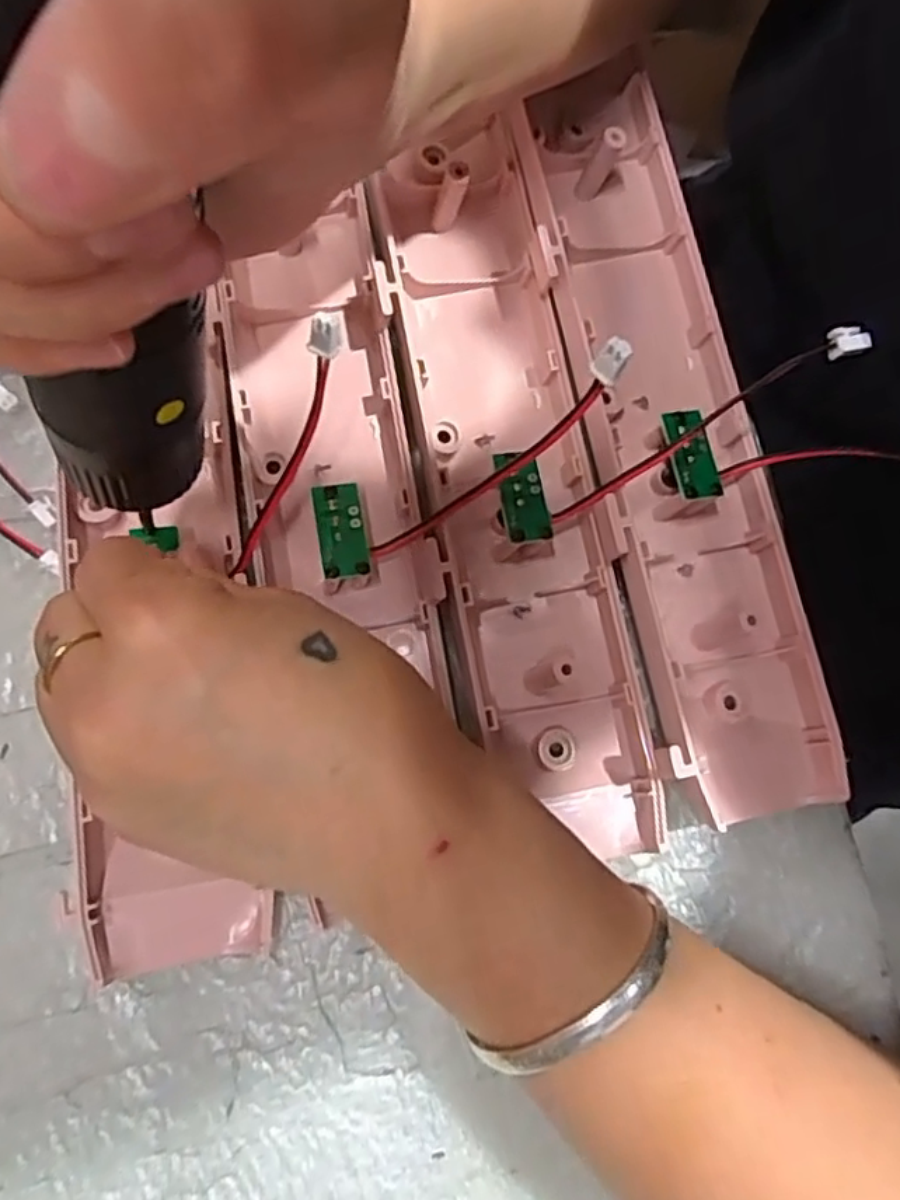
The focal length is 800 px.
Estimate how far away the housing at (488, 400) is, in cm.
25.7
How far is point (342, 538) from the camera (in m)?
0.24
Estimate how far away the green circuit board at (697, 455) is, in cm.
25.0
